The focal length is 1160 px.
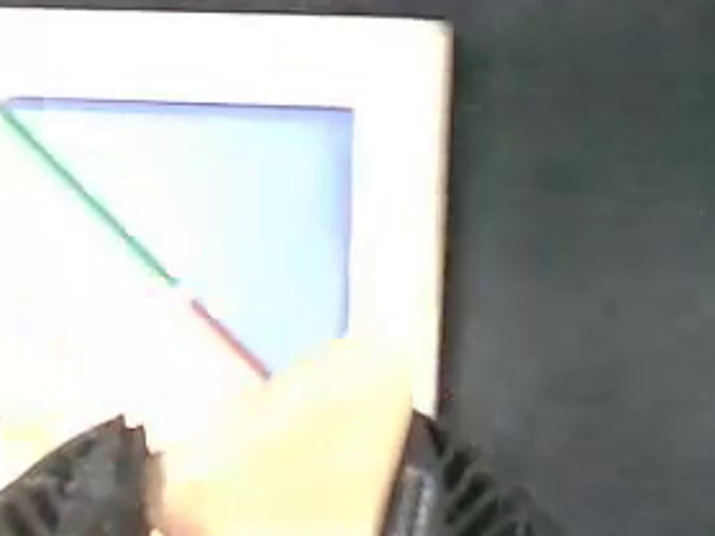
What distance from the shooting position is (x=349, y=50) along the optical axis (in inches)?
6.14

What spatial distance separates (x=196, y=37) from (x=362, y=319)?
0.046 meters

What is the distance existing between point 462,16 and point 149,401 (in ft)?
0.239

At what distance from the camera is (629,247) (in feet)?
0.547

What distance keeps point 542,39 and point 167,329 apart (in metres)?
0.067

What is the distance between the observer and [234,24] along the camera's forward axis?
0.512 feet

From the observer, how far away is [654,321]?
0.170m

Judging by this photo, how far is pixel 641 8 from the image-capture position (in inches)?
6.14

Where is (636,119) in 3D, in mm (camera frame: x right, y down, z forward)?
(37, -20, 161)

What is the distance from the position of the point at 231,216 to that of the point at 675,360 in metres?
0.067

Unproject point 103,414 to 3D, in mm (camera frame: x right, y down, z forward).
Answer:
(-39, 22, 176)

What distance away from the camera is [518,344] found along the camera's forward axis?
6.80 inches

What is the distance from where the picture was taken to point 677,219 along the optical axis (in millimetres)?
165

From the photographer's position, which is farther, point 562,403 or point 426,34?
point 562,403

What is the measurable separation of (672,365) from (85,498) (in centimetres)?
9.6

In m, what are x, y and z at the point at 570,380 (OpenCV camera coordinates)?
(0.031, 0.017, 0.174)

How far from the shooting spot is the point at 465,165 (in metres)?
0.164

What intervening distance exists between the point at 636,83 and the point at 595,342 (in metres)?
0.038

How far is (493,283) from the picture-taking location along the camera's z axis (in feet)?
0.557
